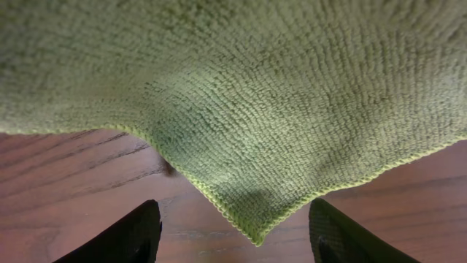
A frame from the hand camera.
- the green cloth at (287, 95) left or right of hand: right
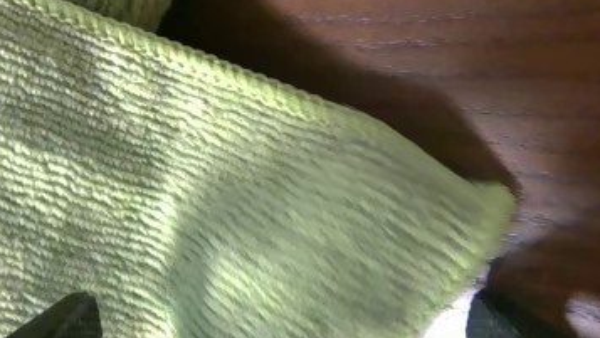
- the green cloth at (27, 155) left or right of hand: left
